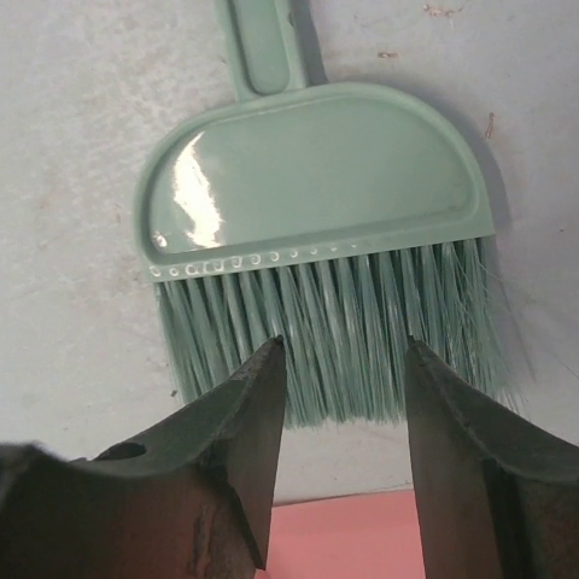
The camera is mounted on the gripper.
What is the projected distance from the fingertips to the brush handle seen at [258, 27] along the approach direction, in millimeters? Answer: 80 millimeters.
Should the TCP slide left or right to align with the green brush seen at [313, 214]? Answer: Left.
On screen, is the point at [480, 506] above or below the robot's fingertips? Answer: In the 2D image, the point at [480, 506] is below the robot's fingertips.
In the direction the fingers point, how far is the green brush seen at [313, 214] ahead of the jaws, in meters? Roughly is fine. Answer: 0.05 meters.
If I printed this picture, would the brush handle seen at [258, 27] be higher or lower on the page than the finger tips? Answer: In the picture, the brush handle seen at [258, 27] appears higher than the finger tips.
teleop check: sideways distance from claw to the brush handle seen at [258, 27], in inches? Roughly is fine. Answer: 1 inch to the left.
